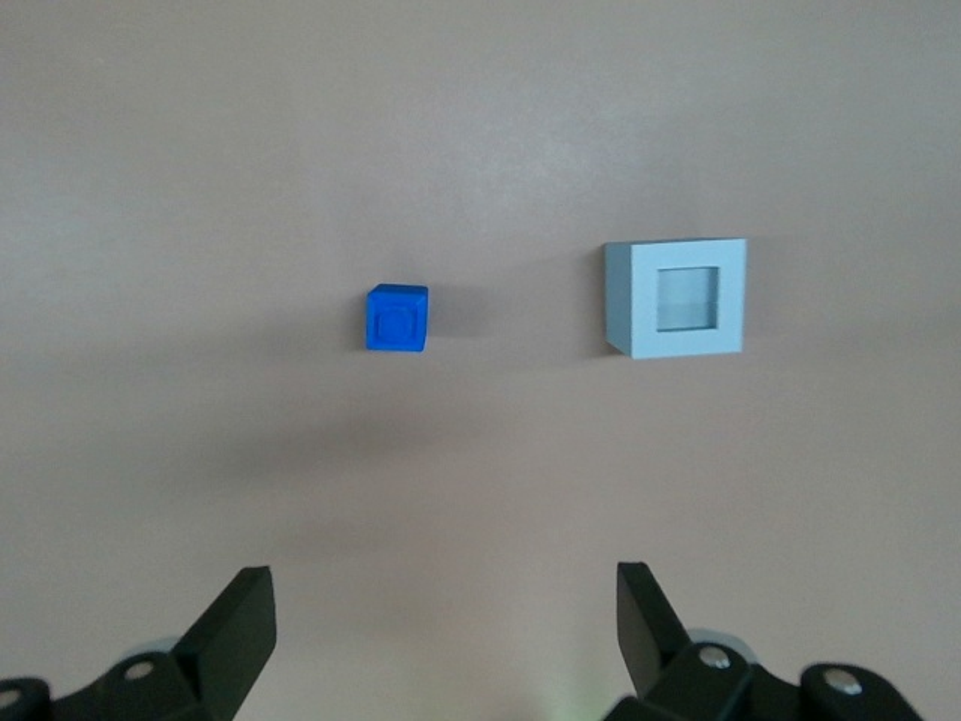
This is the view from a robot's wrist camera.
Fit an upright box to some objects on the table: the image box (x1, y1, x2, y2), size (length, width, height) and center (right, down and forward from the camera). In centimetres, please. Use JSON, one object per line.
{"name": "blue cube", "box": [366, 284, 428, 351], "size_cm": [4.9, 4.5, 7.5], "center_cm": [-6.7, -3.8, 49.0]}
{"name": "light blue square block", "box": [605, 239, 746, 359], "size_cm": [10.0, 9.1, 8.4], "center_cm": [15.9, -5.7, 49.3]}

